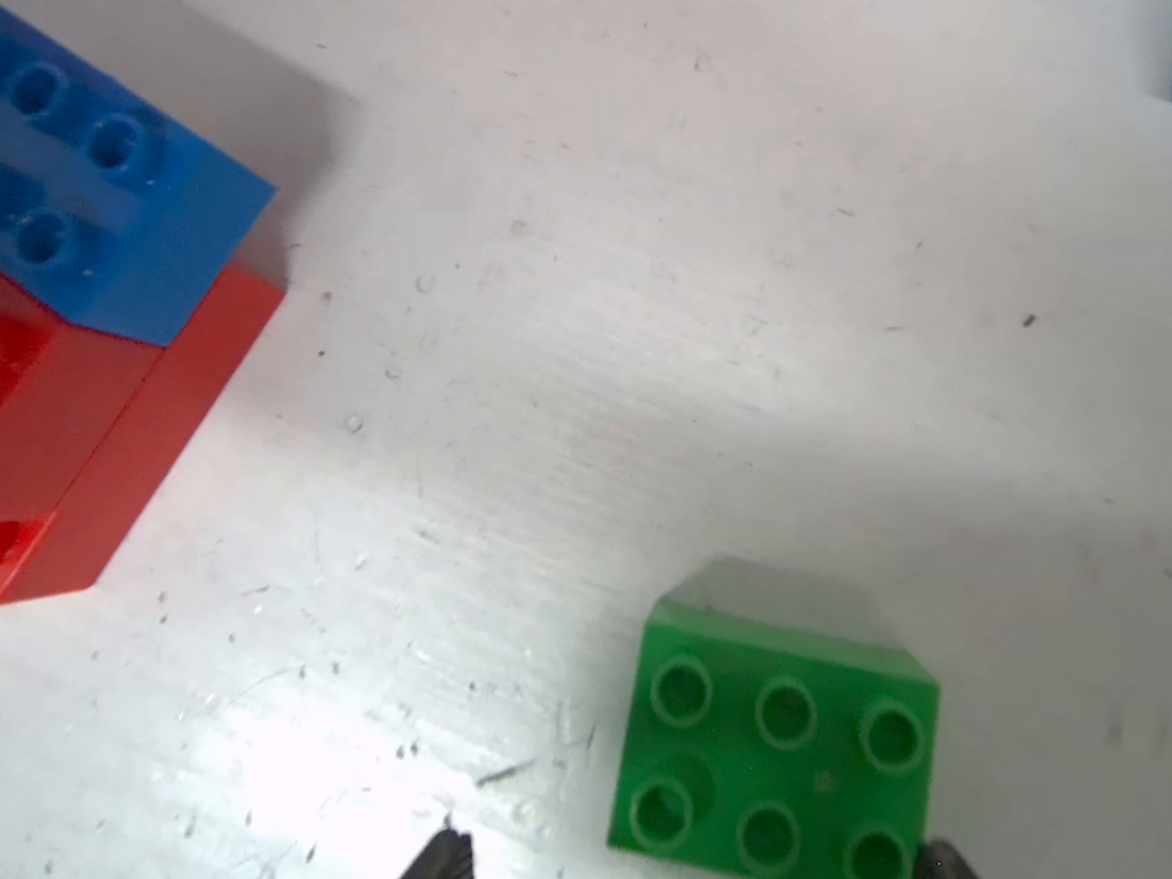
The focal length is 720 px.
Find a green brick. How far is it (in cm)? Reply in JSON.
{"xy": [781, 723], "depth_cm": 10.1}
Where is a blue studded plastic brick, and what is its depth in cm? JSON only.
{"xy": [35, 160], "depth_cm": 9.9}
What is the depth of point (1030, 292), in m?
0.127
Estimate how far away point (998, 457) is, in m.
0.126
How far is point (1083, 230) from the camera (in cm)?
12.7
